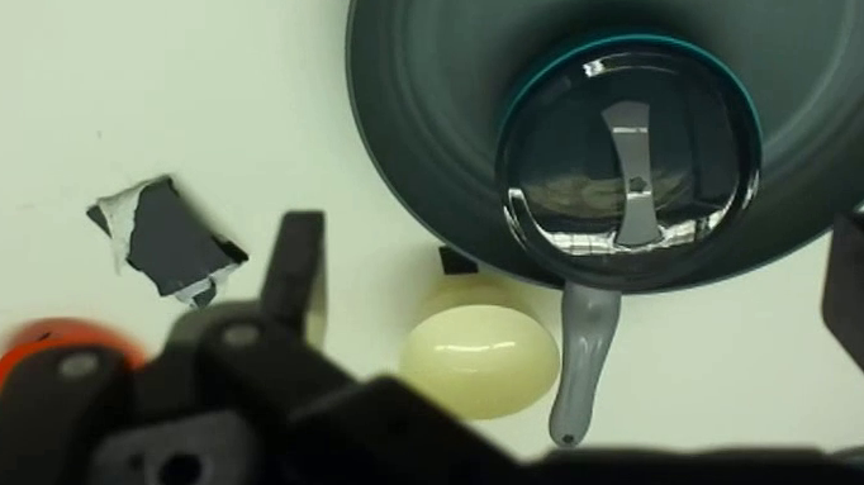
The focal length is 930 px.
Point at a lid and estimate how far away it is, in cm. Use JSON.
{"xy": [626, 175], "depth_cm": 39.0}
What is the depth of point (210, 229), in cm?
48.0
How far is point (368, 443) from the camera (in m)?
0.09
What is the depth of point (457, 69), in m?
0.42
